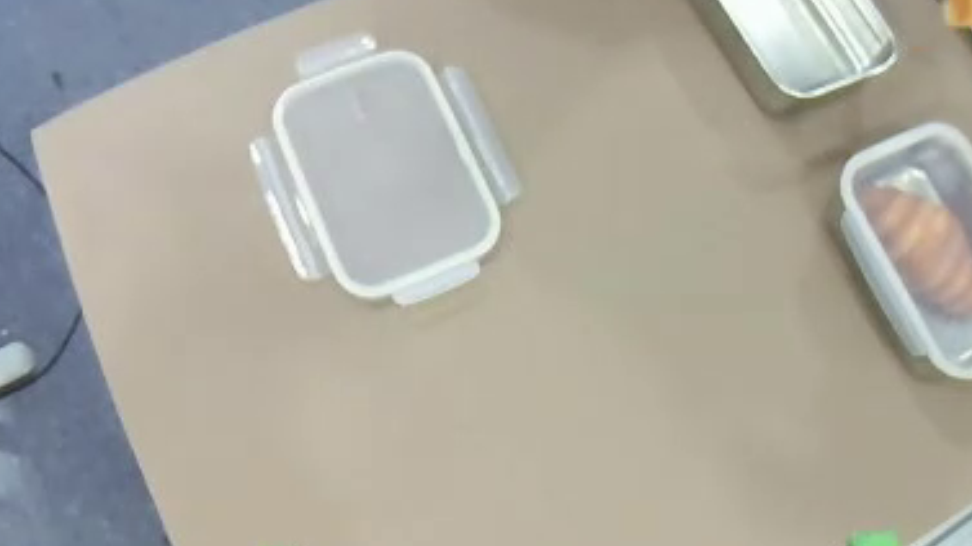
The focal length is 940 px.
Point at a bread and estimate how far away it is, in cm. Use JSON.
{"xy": [919, 230], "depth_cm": 71.0}
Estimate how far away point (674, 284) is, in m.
0.697
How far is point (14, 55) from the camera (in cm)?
158.3
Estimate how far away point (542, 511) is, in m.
0.637
